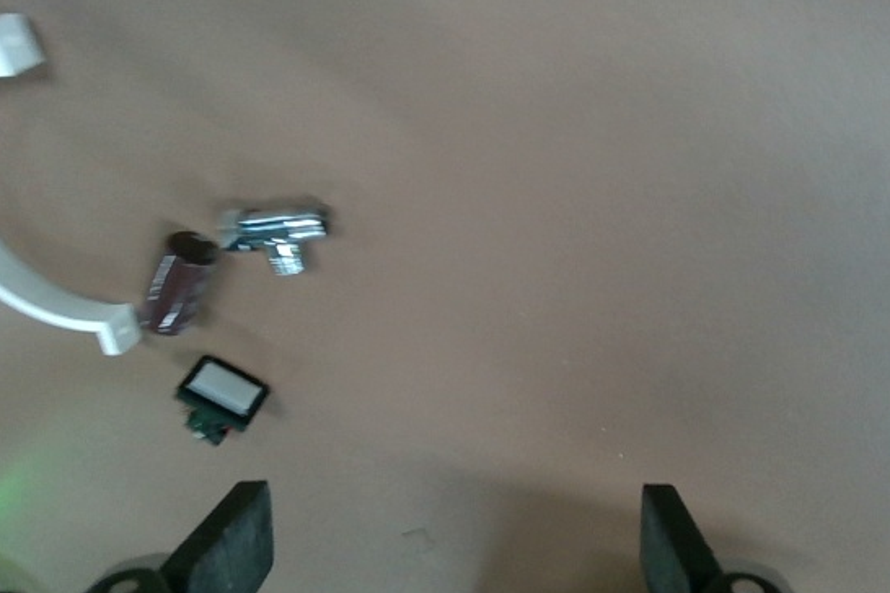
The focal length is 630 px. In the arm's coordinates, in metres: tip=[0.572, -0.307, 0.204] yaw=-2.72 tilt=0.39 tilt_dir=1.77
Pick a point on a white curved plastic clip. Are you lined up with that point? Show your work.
White curved plastic clip: at (18, 274)
Spot straight below the gripper: (509, 224)
Error right in the image: about -0.309 m
Error up in the image: about -0.039 m
Image right, in the arm's axes = (cos(yaw), sin(yaw)) = (cos(-2.72), sin(-2.72)) = (-0.912, -0.409)
Image up, in the arm's axes = (-sin(yaw), cos(yaw)) = (0.409, -0.912)
Move = error right * image right + error up * image up = -0.309 * (-0.912, -0.409) + (-0.039) * (0.409, -0.912) = (0.266, 0.162) m
New position = tip + move = (0.572, -0.307) + (0.266, 0.162) = (0.838, -0.145) m
Length of the move = sqrt(0.266^2 + 0.162^2) = 0.311 m
Lined up (within 0.02 m)? 0.311 >= 0.02, so no
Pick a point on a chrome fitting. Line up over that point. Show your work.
Chrome fitting: at (281, 228)
Spot straight below the gripper: (509, 224)
Error right in the image: about -0.123 m
Error up in the image: about 0.002 m
Image right, in the arm's axes = (cos(yaw), sin(yaw)) = (cos(-2.72), sin(-2.72)) = (-0.912, -0.409)
Image up, in the arm's axes = (-sin(yaw), cos(yaw)) = (0.409, -0.912)
Move = error right * image right + error up * image up = -0.123 * (-0.912, -0.409) + 0.002 * (0.409, -0.912) = (0.113, 0.048) m
New position = tip + move = (0.572, -0.307) + (0.113, 0.048) = (0.685, -0.259) m
Length of the move = sqrt(0.113^2 + 0.048^2) = 0.123 m
Lined up already (within 0.02 m)? 0.123 >= 0.02, so no
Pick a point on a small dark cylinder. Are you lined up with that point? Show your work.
Small dark cylinder: at (178, 282)
Spot straight below the gripper: (509, 224)
Error right in the image: about -0.191 m
Error up in the image: about -0.032 m
Image right, in the arm's axes = (cos(yaw), sin(yaw)) = (cos(-2.72), sin(-2.72)) = (-0.912, -0.409)
Image up, in the arm's axes = (-sin(yaw), cos(yaw)) = (0.409, -0.912)
Move = error right * image right + error up * image up = -0.191 * (-0.912, -0.409) + (-0.032) * (0.409, -0.912) = (0.161, 0.107) m
New position = tip + move = (0.572, -0.307) + (0.161, 0.107) = (0.733, -0.200) m
Length of the move = sqrt(0.161^2 + 0.107^2) = 0.193 m
Lined up (within 0.02 m)? 0.193 >= 0.02, so no
